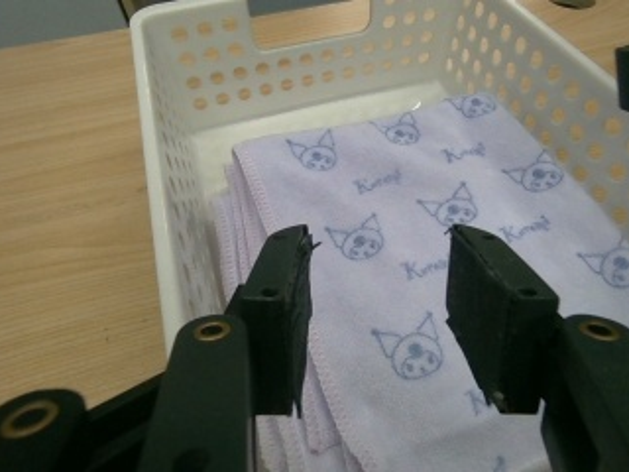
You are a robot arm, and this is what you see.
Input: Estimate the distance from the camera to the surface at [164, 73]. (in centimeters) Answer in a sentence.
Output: Measured from the camera, the surface at [164, 73] is 25.9 cm away.
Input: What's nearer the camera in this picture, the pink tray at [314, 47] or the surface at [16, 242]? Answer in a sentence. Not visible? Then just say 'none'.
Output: none
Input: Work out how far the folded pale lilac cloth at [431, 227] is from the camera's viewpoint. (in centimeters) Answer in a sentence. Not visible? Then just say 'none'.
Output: The scene depth at the folded pale lilac cloth at [431, 227] is 21.3 cm.
